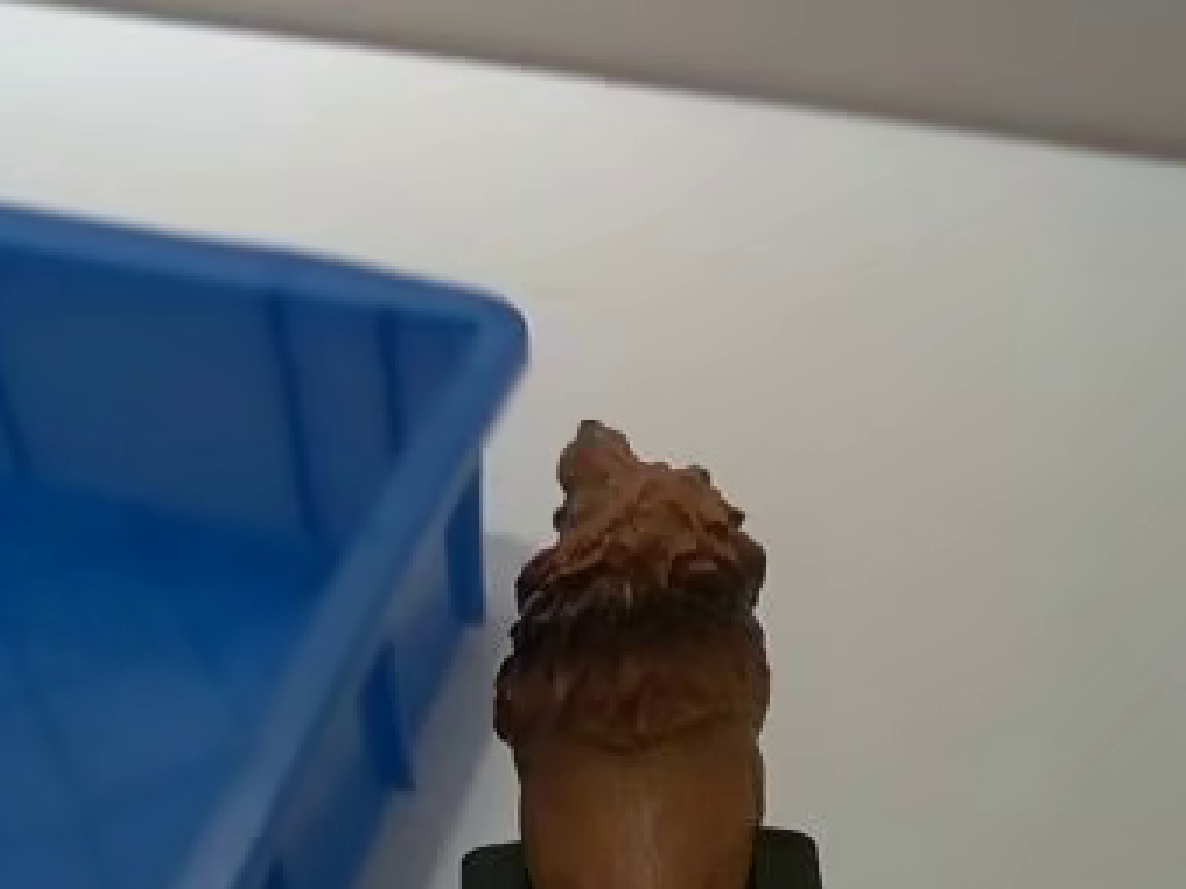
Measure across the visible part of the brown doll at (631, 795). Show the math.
Actual span ≈ 2.8 cm
Endpoints: (523, 789), (761, 803)
Span in the image = √((761 - 523)² + (803 - 789)²) = 238 px
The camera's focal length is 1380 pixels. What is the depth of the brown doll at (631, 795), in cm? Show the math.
Depth = focal length × actual span / span in the image = 1380 × 2.8 / 238 = 16.2 cm
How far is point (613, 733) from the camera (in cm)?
16.0
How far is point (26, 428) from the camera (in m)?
0.32
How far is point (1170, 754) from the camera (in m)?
0.29
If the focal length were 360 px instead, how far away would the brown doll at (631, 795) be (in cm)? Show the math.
Depth = focal length × actual span / span in the image = 360 × 2.8 / 238 = 4.2 cm
